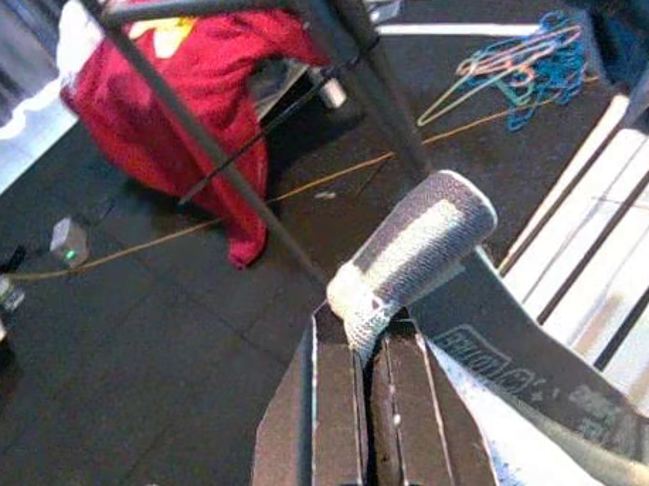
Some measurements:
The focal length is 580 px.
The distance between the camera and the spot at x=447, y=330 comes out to 4.8 inches.
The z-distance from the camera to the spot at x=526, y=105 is 53.6 inches.
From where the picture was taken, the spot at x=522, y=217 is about 46.1 inches away.
